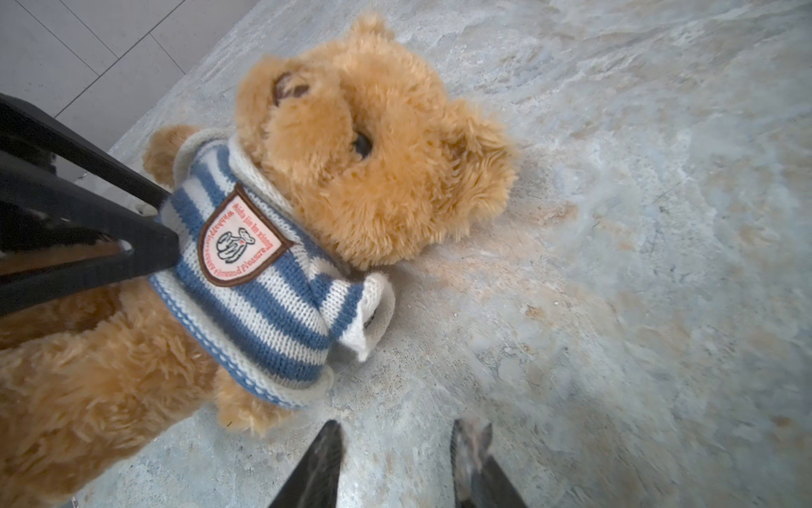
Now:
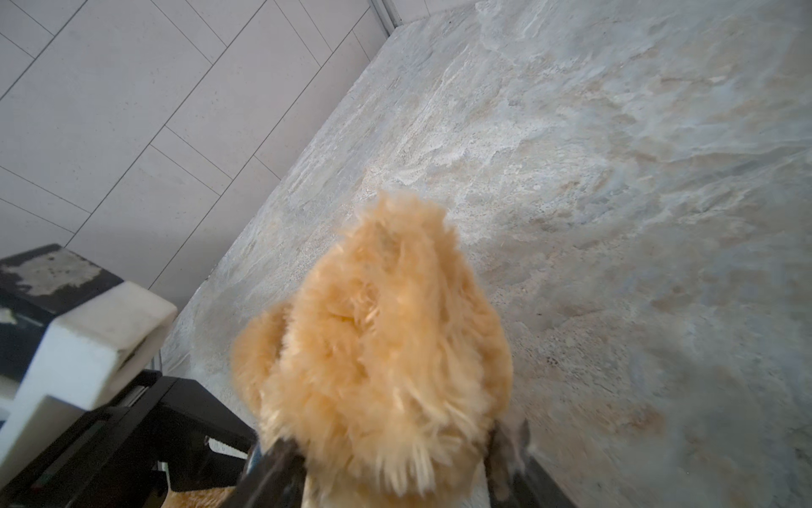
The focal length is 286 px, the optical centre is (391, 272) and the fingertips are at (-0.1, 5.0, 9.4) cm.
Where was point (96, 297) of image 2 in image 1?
out of view
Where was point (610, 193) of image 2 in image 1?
[540, 63]
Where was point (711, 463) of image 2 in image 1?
[607, 228]
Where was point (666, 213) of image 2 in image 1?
[581, 74]
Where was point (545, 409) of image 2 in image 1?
[488, 221]
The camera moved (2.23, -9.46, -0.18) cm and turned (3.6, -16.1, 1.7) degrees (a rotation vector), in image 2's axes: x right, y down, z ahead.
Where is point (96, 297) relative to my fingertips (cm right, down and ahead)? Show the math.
Match in image 1: out of view, so can't triangulate
Depth ≈ 9.9 cm
Right of the camera ≈ -10.2 cm
Down from the camera ≈ 0.7 cm
From the fingertips = (right, down, depth) − fingertips = (-10.2, 0.7, 9.9) − (-0.1, 5.0, 9.4) = (-10.1, -4.3, 0.5) cm
Would the fingertips close on that exact spot? no
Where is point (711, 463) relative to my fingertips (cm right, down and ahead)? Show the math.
Match in image 1: (607, 228)
Lens distortion: small
Without the rotation = (607, 228) rotated by (-3.6, 16.1, -1.7) degrees = (767, 225)
Parallax in y = 225 − 463 = -238 px
Pixels from centre = 225 − 272 = -47 px
Depth = (focal length × move down − pixels from centre × move ahead) ÷ parallax = (286 × (-9.46) − (-47) × (-0.18)) ÷ (-238) = (-2705.56 − 8.46) ÷ (-238) = -2714.02 ÷ (-238) = 11.4 cm
Right of the camera ≈ 12.8 cm
Down from the camera ≈ 7.1 cm
From the fingertips = (right, down, depth) − fingertips = (12.8, 7.1, 11.4) − (-0.1, 5.0, 9.4) = (12.9, 2.1, 2.0) cm
Would the fingertips close on that exact spot? no
